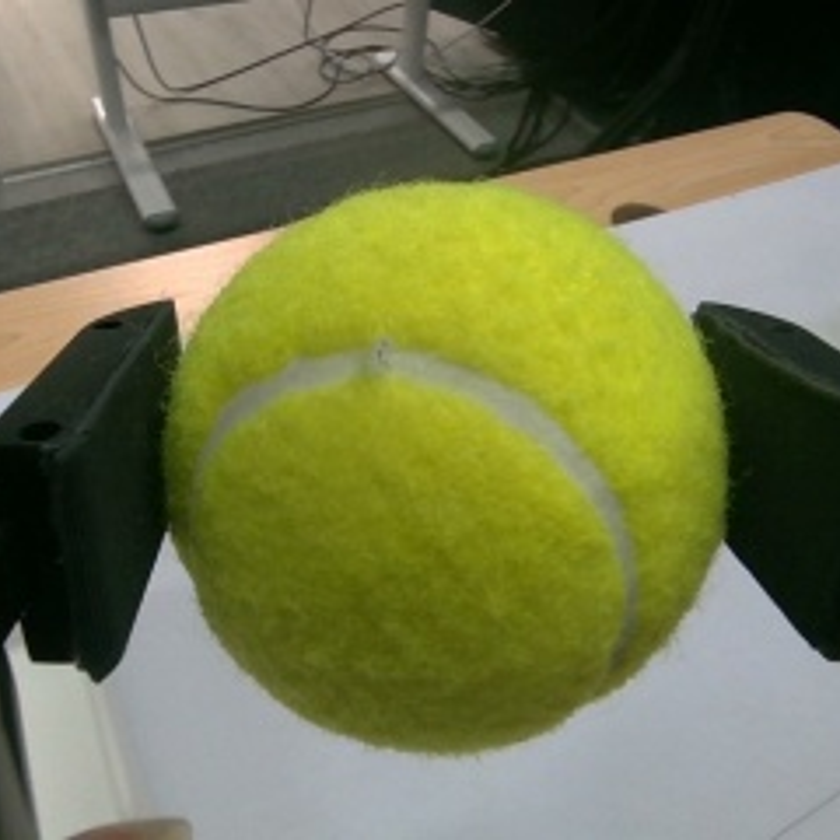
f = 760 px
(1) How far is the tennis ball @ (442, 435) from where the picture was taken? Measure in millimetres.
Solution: 74 millimetres
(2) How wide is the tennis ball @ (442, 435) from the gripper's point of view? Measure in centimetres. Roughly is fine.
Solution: 7 centimetres
